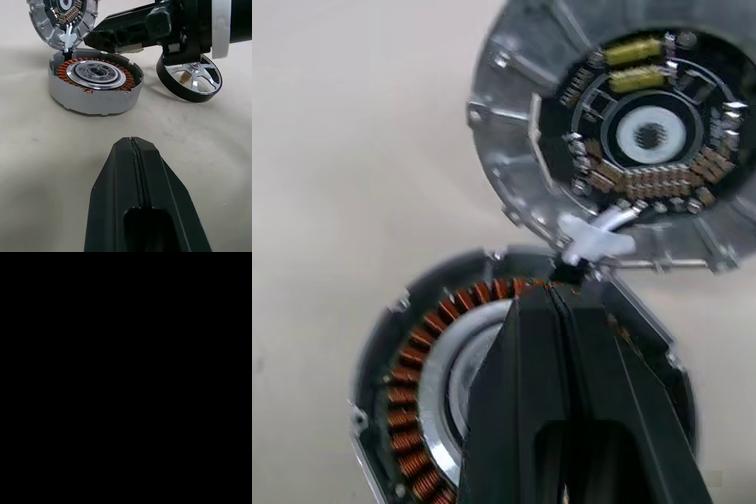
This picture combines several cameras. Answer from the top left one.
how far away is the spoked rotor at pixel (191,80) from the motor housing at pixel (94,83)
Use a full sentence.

Between the motor housing at pixel (94,83) and the spoked rotor at pixel (191,80), the distance is 12.0 cm.

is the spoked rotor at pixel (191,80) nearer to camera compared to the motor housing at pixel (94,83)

nope

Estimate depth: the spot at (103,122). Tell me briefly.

The depth of the spot at (103,122) is 18.4 cm.

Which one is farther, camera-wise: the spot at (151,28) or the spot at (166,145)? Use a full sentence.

Out of the spot at (151,28) and the spot at (166,145), the one further from the camera is the spot at (166,145).

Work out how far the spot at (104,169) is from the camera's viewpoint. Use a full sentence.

In camera coordinates, the spot at (104,169) has a depth of 7.9 cm.

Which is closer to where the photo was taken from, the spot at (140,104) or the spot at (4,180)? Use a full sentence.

Between the spot at (140,104) and the spot at (4,180), the one closer to the camera is the spot at (4,180).

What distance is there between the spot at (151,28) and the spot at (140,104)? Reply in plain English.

Straight-line distance, the spot at (151,28) to the spot at (140,104): 11.0 cm.

